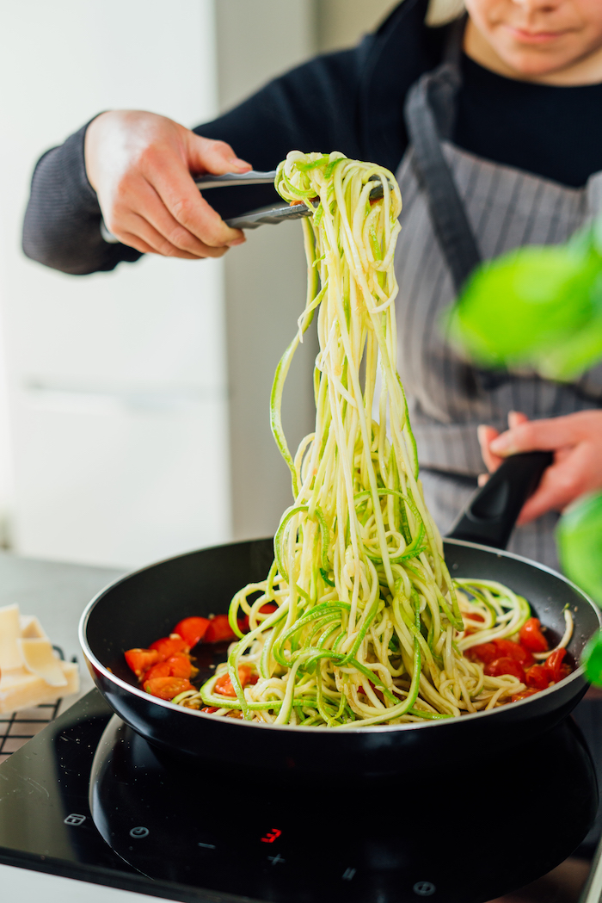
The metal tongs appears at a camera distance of twenty-seven inches.
